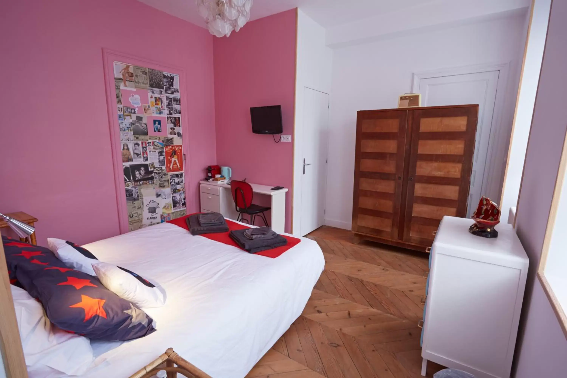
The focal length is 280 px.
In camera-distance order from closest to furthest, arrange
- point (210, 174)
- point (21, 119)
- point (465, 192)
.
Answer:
point (21, 119), point (465, 192), point (210, 174)

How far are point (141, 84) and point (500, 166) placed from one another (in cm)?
425

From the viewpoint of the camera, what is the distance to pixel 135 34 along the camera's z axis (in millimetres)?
3113

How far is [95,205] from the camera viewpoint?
9.71 ft

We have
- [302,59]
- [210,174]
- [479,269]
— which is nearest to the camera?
[479,269]

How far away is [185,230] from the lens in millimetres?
2414

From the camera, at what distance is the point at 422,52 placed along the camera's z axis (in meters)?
3.47

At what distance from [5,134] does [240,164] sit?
2.48 meters

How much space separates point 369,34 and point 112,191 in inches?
144

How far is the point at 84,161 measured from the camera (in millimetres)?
2822

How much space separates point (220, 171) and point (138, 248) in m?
2.28

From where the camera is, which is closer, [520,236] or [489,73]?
[520,236]

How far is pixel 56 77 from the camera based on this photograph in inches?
101

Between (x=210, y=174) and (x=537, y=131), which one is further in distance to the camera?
(x=210, y=174)

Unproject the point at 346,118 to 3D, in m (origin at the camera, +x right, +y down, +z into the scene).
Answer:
(0.94, -1.05, 4.11)

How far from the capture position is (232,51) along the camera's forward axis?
3.90 meters

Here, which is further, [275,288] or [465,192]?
[465,192]

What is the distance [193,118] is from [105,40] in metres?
1.29

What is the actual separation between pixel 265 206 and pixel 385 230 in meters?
1.64

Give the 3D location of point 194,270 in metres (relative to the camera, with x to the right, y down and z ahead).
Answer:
(-0.56, 0.51, 1.72)

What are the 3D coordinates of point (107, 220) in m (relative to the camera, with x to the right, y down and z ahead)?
(-1.97, 0.35, 3.07)

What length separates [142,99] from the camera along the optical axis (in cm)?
324

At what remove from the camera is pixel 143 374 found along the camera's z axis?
97 centimetres
